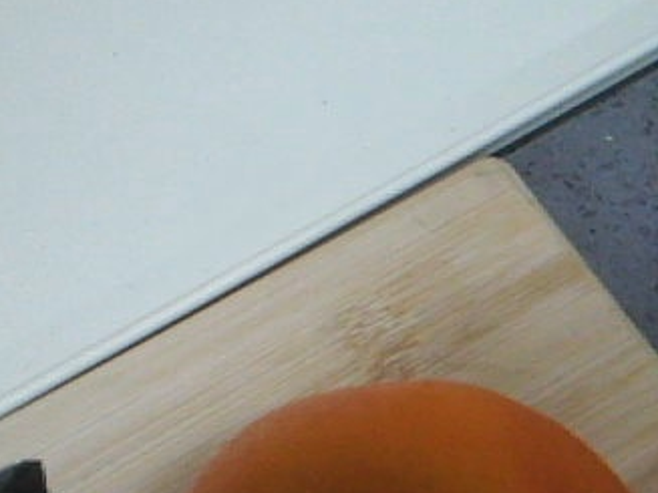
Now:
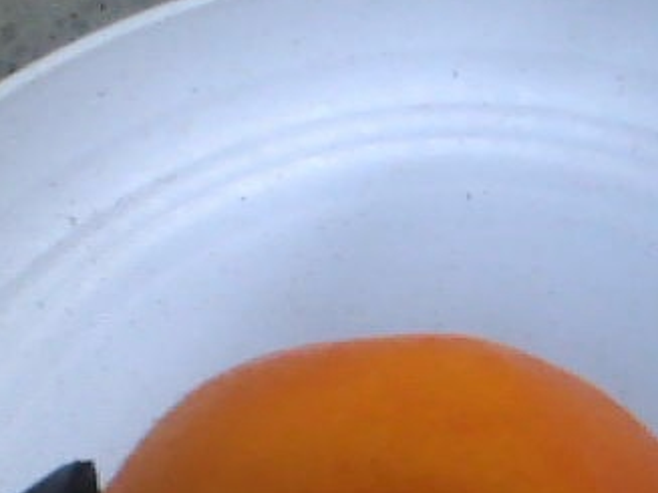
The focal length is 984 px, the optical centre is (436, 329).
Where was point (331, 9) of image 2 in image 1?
out of view
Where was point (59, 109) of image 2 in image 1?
out of view
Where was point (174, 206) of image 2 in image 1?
out of view
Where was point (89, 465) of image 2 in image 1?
on the gripper
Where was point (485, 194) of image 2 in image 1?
out of view
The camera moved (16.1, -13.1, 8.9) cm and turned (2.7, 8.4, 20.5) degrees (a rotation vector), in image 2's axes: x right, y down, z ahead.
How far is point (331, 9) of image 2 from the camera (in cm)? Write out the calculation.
In image 1: out of view, so can't triangulate
Depth by eye ≈ 17.2 cm
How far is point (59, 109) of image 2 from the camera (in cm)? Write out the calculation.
In image 1: out of view, so can't triangulate
Depth by eye ≈ 16.4 cm
